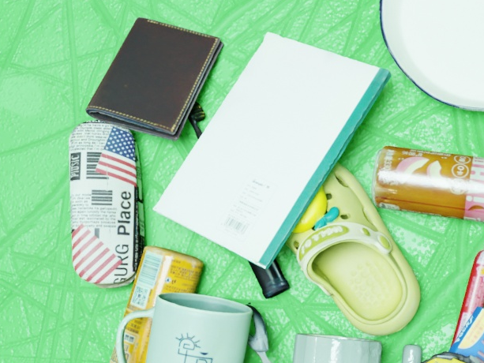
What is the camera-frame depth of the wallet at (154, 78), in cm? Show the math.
Edge pixels: (177, 26), (132, 130)
Actual span across the view ≈ 11.1 cm
Span in pixels = √((177 − 132)² + (130 − 26)²) = 113 px
Focal length ≈ 720 px
Distance = focal length × actual span ÷ span in pixels = 720 × 11.1 ÷ 113 = 70.7 cm
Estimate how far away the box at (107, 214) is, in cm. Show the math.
Edge pixels: (103, 123), (109, 287)
Actual span across the view ≈ 15.8 cm
Span in pixels = √((109 − 103)² + (287 − 123)²) = 164 px
Distance = focal length × actual span ÷ span in pixels = 720 × 15.8 ÷ 164 = 69.4 cm
